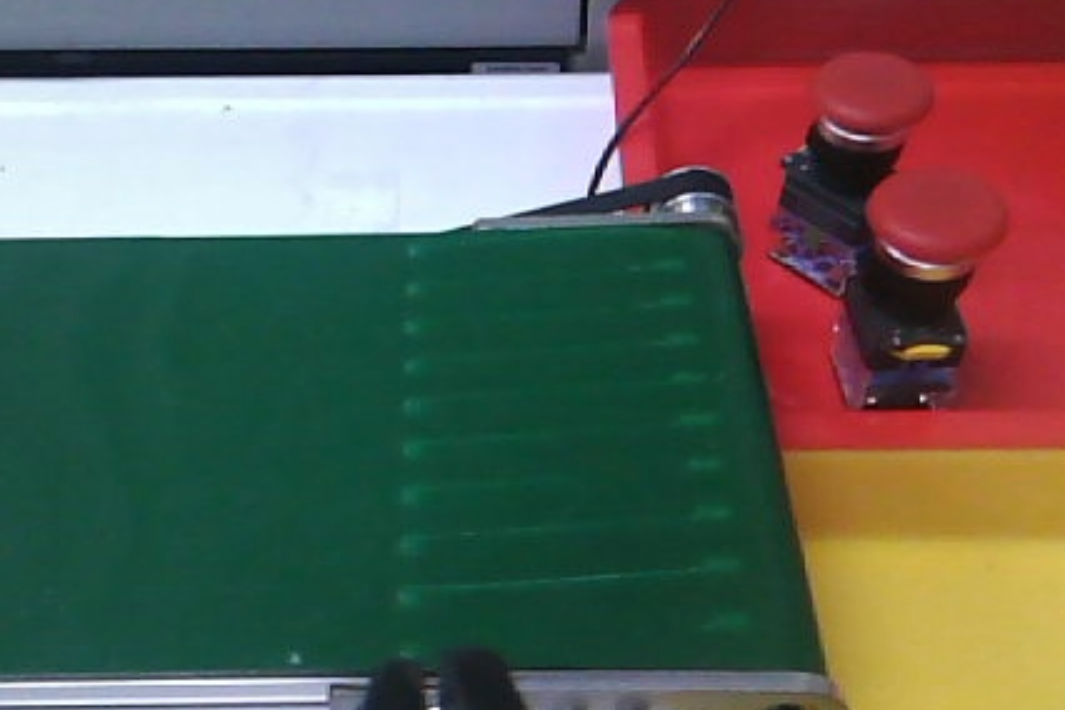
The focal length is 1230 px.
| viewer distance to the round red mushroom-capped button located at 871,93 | 15.5 in |
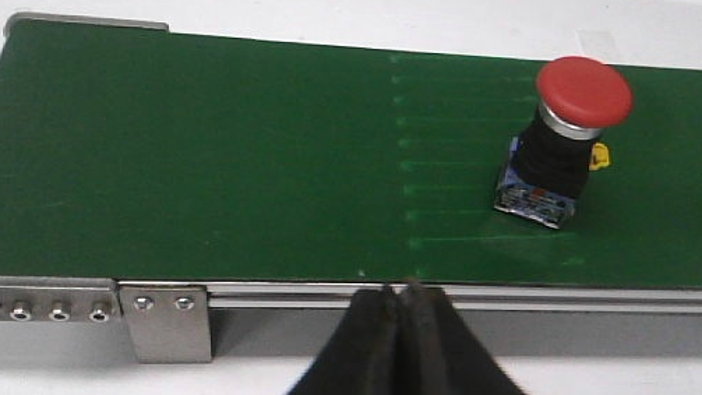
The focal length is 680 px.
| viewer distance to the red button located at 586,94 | 11.2 in |
